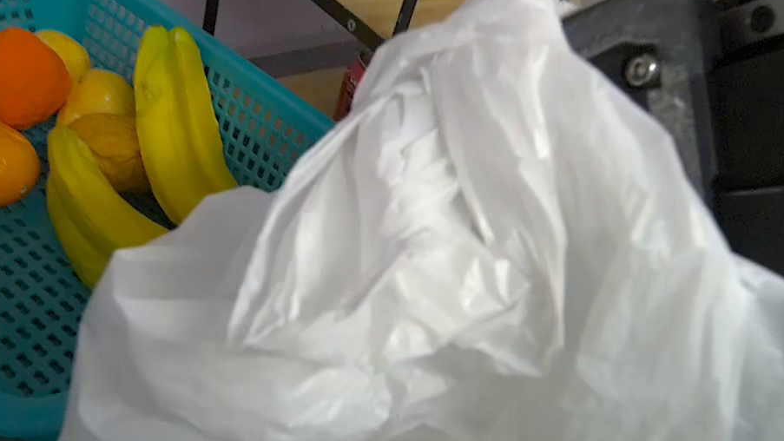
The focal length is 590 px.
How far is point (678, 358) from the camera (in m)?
0.084
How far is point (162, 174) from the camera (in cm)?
40.1
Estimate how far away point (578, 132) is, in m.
0.091
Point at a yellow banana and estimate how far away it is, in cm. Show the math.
Location: (179, 132)
Opposite edges: (138, 133), (214, 111)
Apparent size = √((214 − 138)² + (133 − 111)²) = 79 px
Physical size ≈ 5.7 cm
Distance from the camera = focal length × physical size ÷ apparent size = 590 × 5.7 ÷ 79 = 42.6 cm
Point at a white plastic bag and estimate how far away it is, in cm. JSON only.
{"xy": [485, 302], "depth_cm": 9.1}
